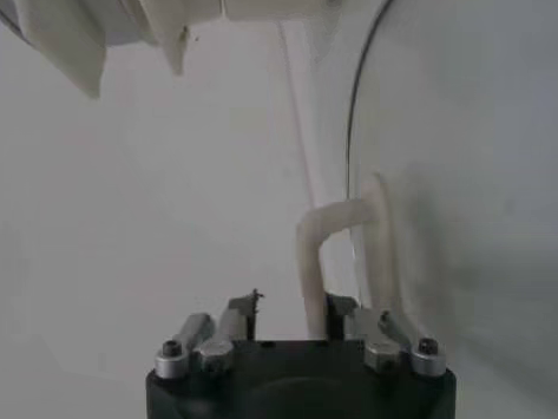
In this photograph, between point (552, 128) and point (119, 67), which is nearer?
point (552, 128)

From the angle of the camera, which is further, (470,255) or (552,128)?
(470,255)

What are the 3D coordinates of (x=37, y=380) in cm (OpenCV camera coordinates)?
(-31.9, 22.5, 49.5)

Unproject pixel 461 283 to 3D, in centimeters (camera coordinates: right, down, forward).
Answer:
(8.6, 3.5, 18.4)

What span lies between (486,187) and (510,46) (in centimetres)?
5.2

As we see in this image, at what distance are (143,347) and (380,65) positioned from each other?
463mm

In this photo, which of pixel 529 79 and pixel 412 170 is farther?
pixel 412 170

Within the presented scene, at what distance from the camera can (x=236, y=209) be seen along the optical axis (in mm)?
548

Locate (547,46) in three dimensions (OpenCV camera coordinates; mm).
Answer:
(79, -48, 115)

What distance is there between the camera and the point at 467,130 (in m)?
0.16

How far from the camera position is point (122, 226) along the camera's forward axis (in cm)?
52.8

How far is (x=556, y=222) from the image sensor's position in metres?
0.12

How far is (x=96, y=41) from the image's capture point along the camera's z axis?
25.3 cm

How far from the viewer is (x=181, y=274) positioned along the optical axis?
0.53m

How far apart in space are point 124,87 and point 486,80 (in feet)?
1.68

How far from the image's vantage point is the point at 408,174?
0.23m

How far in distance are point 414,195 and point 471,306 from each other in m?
0.07

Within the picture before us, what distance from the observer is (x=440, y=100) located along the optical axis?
0.18 metres

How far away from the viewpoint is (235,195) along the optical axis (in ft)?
1.80

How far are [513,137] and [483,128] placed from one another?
17mm

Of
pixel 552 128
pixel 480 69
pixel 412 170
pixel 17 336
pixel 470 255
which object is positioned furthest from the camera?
pixel 17 336

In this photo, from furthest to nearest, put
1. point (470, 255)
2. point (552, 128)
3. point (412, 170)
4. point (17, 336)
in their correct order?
point (17, 336) → point (412, 170) → point (470, 255) → point (552, 128)

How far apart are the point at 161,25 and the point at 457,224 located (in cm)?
20.5
